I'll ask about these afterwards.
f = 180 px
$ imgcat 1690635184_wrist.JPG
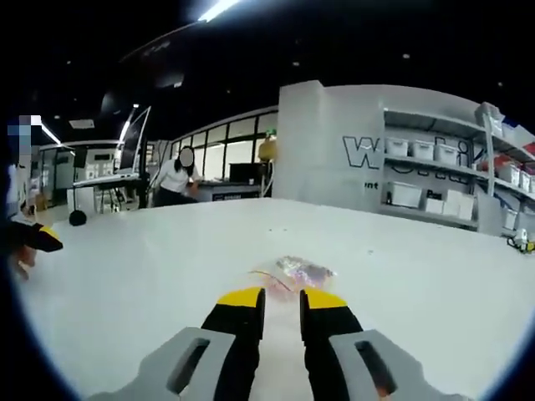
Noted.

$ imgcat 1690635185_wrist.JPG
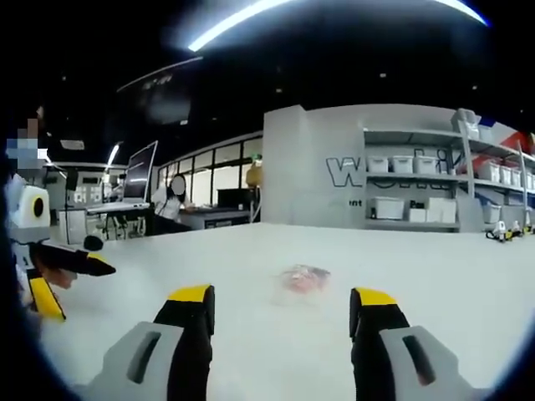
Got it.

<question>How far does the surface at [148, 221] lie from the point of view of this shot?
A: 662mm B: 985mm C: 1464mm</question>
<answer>A</answer>
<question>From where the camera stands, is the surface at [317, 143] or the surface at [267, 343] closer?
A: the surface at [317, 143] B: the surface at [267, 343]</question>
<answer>B</answer>
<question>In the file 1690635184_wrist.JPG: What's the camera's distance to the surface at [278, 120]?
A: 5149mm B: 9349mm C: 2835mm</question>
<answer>C</answer>
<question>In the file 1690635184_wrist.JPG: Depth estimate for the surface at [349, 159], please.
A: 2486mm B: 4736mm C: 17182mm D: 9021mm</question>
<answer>A</answer>
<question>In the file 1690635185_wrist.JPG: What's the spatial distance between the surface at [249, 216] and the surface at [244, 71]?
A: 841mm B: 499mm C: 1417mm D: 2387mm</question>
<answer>D</answer>
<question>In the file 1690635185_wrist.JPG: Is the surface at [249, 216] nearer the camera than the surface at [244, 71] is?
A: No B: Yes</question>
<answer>A</answer>
